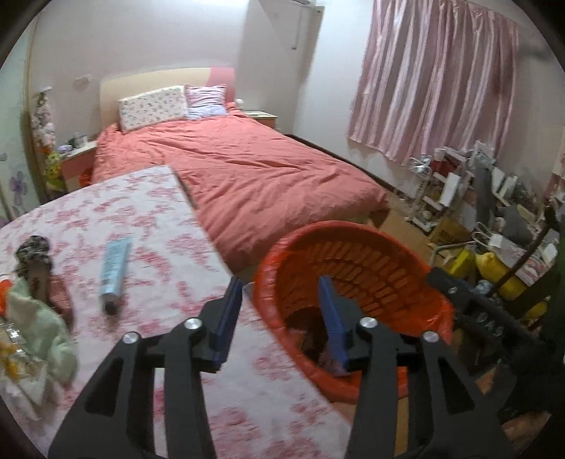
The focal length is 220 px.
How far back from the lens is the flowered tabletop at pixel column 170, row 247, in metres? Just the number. 0.243
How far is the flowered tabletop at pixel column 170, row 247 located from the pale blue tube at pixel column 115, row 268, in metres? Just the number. 0.076
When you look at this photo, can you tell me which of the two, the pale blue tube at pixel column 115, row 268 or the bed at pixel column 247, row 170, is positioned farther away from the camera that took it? bed
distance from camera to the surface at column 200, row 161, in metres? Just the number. 1.064
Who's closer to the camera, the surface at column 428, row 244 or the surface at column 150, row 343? surface at column 150, row 343
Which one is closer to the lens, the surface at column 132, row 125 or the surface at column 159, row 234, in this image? surface at column 159, row 234
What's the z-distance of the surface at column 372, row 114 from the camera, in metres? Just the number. 2.057
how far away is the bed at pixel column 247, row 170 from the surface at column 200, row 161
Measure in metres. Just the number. 0.282
